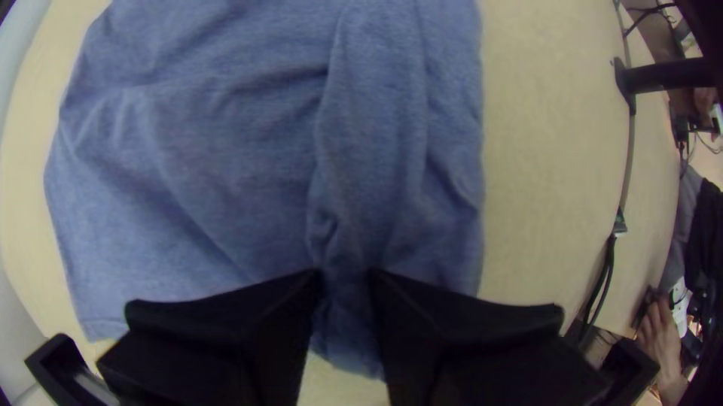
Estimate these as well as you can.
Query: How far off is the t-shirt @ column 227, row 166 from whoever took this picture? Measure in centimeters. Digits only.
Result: 11.5
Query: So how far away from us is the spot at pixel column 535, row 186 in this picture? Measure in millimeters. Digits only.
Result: 128
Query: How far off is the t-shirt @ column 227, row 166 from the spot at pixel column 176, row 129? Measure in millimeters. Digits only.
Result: 37
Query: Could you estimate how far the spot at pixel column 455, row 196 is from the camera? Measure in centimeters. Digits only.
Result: 12.2
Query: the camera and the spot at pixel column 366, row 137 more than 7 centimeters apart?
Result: yes
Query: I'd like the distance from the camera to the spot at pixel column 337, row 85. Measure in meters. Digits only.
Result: 0.112
